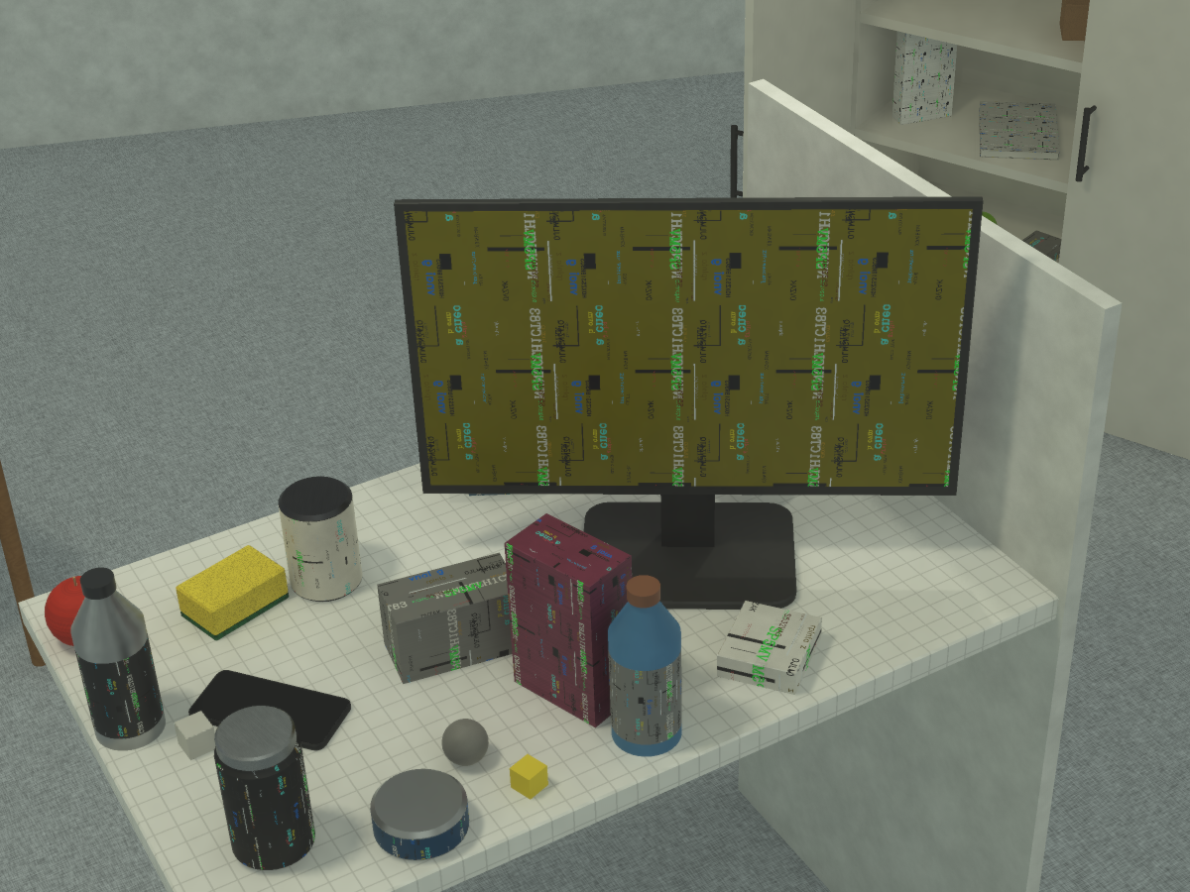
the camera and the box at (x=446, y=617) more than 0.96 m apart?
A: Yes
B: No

A

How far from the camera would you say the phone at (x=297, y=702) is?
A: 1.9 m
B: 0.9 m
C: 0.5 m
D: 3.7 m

A

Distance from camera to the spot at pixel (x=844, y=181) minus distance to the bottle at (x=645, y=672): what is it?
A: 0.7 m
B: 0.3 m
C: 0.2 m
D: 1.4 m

B

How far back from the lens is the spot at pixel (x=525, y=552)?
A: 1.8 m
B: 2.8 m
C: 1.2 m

A

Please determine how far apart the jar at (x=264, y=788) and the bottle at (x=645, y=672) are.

0.3 m.

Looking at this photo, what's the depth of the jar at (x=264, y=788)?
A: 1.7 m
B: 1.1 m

A

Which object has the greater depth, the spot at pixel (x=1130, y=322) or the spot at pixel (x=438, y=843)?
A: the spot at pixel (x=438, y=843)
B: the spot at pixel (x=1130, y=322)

B

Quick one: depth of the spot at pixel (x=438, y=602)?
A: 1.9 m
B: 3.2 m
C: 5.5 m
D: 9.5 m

A

